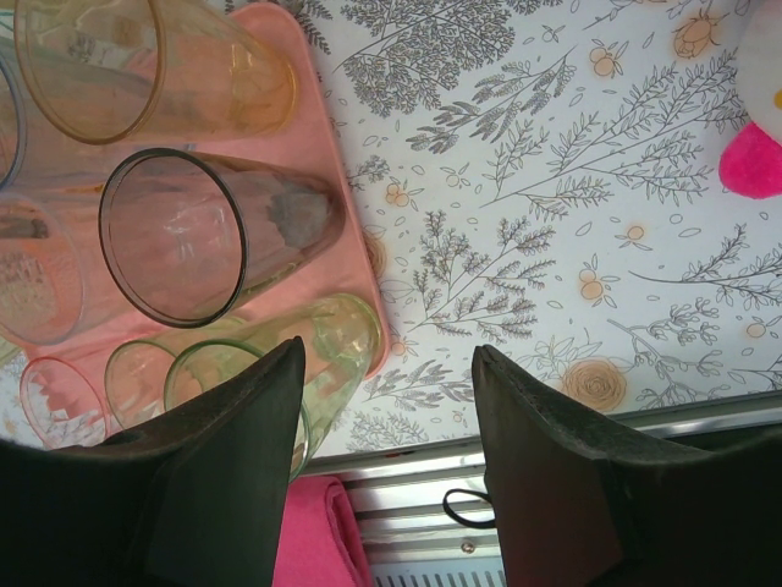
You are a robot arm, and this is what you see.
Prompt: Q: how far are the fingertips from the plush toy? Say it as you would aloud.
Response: two hundred thirteen millimetres

